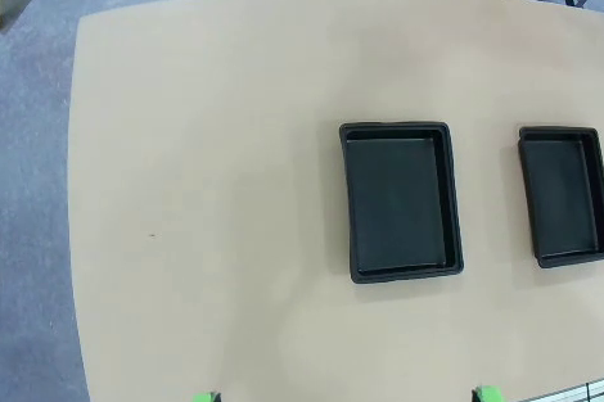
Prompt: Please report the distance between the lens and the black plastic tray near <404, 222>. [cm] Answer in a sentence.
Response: It's roughly 56.9 cm from the lens.

